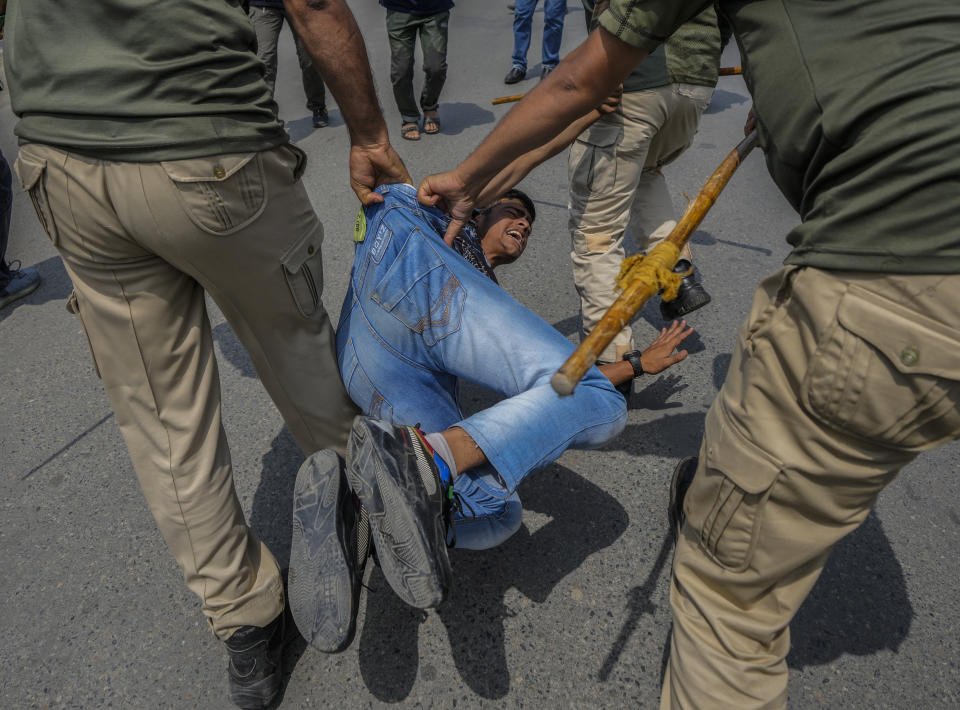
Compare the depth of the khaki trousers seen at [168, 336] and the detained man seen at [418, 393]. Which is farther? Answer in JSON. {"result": "detained man"}
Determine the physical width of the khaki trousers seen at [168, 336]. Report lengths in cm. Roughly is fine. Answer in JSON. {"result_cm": 36}
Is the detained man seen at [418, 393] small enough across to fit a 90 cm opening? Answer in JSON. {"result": true}
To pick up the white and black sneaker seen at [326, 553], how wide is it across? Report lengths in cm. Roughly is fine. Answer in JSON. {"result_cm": 12}
